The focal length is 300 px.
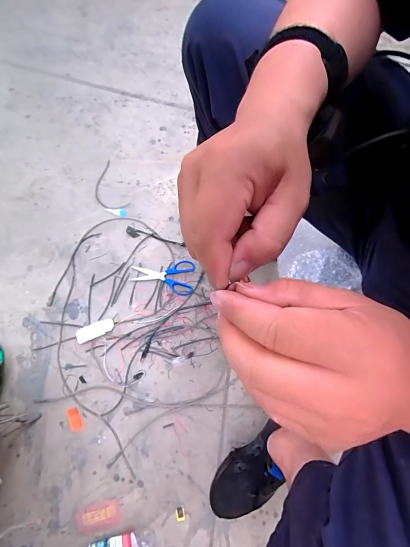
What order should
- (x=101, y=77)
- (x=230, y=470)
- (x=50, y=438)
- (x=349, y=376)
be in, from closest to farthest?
(x=349, y=376), (x=230, y=470), (x=50, y=438), (x=101, y=77)

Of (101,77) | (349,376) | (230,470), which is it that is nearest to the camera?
(349,376)

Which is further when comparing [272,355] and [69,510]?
[69,510]

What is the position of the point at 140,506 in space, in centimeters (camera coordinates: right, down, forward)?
(-13.4, 48.5, 61.7)

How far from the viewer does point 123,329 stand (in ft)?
2.36

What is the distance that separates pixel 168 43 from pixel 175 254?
29.22 inches

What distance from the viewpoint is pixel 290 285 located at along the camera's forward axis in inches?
6.41

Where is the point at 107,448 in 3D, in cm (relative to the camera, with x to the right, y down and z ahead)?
(-21.6, 38.6, 65.3)

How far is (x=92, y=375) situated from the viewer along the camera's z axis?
2.284 feet

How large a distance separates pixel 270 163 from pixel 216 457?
2.181ft

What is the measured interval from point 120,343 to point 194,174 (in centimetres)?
62.8

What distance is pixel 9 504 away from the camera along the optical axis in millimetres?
630

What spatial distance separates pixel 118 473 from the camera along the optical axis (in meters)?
0.64

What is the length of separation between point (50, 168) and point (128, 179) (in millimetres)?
241

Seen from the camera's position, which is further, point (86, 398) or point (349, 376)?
point (86, 398)

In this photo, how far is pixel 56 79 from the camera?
97.0 cm

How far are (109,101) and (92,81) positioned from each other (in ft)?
0.33

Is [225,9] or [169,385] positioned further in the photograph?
[169,385]

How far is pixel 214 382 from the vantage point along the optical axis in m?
0.69

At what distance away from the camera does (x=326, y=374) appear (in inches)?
4.85

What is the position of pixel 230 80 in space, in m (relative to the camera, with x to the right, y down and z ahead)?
(0.028, -0.219, 0.336)

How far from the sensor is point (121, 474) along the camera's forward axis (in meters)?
0.64

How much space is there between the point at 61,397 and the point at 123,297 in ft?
0.87
